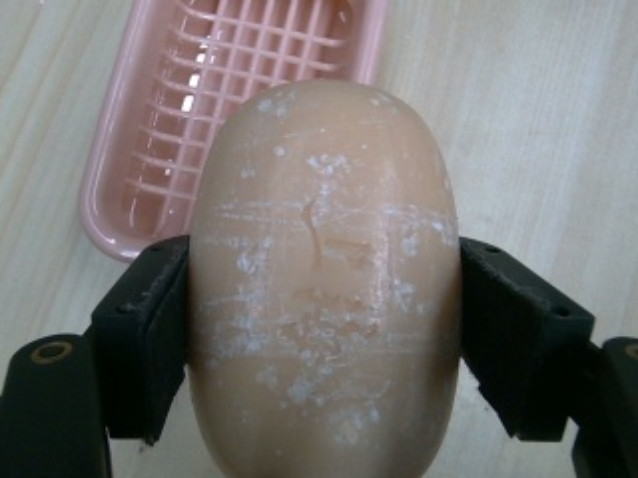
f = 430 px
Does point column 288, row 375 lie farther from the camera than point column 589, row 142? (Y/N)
N
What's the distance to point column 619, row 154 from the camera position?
18 cm
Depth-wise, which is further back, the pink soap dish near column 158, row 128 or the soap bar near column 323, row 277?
the pink soap dish
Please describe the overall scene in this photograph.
A black gripper holds a tan, rounded bar that resembles soap, with whitish scuffs and marks across its surface. Behind it, a pink plastic dish with a grid-like interior rests on a pale surface with a wood-grain appearance.
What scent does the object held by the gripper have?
The photo cannot tell.
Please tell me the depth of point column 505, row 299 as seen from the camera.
8 cm
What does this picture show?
The picture shows a tan, soap-like bar held between two black gripper fingers above a light wood-grain surface, with a pink gridded dish nearby.
